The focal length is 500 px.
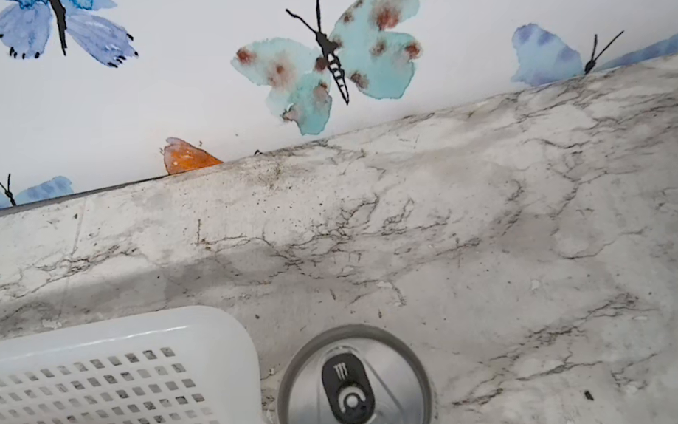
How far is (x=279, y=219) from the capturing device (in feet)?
1.329

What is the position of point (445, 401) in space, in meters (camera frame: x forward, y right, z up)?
(0.300, 0.063, -0.109)

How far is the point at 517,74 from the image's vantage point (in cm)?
43.9

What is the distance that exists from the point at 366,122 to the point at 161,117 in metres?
0.180

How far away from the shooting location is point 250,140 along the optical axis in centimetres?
45.9

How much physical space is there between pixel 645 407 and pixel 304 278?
0.219 m

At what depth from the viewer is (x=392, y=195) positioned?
39.9 centimetres

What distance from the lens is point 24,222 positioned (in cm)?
45.7

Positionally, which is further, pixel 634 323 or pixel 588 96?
pixel 588 96

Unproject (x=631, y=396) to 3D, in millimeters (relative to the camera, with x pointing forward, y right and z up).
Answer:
(287, 161, -98)

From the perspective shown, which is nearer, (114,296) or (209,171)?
(114,296)

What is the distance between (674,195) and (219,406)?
1.057ft

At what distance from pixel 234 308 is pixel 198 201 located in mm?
113

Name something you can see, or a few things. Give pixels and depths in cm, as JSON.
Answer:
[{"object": "silver can", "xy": [354, 411], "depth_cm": 16.3}]

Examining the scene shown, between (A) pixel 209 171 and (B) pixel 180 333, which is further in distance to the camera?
(A) pixel 209 171

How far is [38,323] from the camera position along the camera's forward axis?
1.261 ft

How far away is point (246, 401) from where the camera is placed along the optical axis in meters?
0.211

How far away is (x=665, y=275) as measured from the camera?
32.6 centimetres
